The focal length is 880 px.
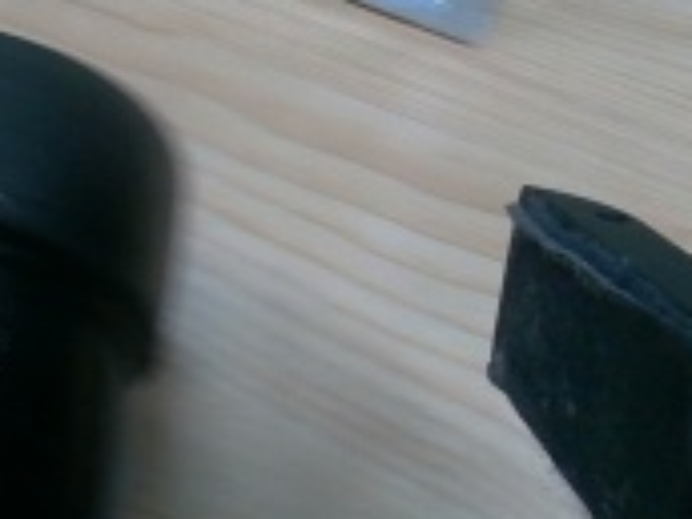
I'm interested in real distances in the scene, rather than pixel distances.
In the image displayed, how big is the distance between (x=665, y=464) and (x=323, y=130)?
148 millimetres

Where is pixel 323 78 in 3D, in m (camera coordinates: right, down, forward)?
(-0.006, -0.046, 0.224)

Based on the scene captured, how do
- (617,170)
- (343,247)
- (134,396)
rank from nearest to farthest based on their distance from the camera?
1. (134,396)
2. (343,247)
3. (617,170)

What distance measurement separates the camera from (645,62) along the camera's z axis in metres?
0.242

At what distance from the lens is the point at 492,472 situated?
17.7 cm

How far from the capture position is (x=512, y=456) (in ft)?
0.590

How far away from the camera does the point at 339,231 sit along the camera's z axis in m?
0.200

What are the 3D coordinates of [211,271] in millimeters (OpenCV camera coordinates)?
(-30, 3, 190)

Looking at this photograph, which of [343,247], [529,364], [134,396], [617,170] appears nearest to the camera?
[529,364]

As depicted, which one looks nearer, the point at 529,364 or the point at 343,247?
the point at 529,364

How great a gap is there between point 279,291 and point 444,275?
0.036 meters

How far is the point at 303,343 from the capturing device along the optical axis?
18.4 centimetres

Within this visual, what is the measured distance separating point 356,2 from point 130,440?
13.3 centimetres

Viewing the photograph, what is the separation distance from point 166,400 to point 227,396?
12 millimetres

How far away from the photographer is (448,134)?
22.0 centimetres

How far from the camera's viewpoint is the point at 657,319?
7.9 cm

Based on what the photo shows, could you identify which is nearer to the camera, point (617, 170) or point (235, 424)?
point (235, 424)

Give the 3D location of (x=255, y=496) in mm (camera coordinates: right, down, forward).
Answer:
(-17, 44, 166)

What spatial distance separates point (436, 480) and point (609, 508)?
0.091m

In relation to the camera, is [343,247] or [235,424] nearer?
[235,424]

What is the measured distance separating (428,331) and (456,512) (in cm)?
3.7

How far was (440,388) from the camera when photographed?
0.185 meters

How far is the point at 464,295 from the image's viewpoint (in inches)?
7.75
